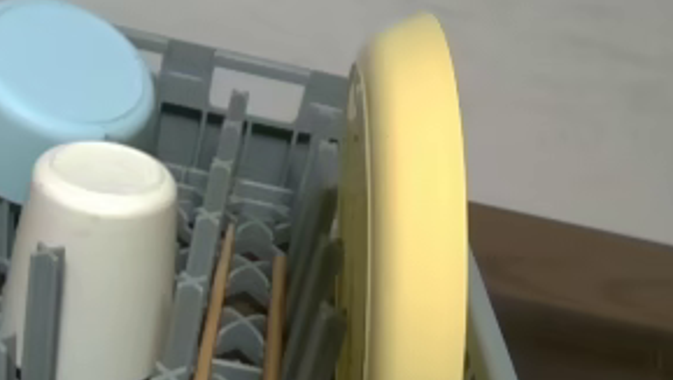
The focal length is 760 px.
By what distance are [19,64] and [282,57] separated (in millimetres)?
251

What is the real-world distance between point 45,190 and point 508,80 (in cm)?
40.5

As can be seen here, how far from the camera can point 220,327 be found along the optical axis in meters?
0.37

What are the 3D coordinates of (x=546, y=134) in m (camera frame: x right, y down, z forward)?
(0.157, -0.041, 0.612)

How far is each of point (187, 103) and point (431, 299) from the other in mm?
341

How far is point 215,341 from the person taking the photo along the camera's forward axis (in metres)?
0.36

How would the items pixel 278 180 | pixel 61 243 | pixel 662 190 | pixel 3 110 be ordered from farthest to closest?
pixel 662 190 > pixel 278 180 > pixel 3 110 > pixel 61 243

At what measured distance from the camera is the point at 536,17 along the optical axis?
1.886 ft

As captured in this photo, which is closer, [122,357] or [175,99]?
[122,357]

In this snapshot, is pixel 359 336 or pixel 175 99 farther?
pixel 175 99

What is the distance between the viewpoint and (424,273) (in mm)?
189

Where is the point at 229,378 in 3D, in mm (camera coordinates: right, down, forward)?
(-50, 88, 343)

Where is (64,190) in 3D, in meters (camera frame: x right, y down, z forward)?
(-0.101, 0.000, 0.270)

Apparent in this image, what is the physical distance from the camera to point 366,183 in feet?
0.69

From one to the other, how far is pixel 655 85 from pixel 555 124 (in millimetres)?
74

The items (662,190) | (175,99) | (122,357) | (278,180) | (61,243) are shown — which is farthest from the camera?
(662,190)

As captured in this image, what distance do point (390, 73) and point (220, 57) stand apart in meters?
0.29

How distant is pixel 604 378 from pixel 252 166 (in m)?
0.26

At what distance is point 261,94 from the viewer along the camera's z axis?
0.55 m

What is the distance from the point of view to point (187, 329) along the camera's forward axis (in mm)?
276

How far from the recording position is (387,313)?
0.629 feet

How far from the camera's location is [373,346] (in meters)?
0.20

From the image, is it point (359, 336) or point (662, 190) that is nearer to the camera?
point (359, 336)
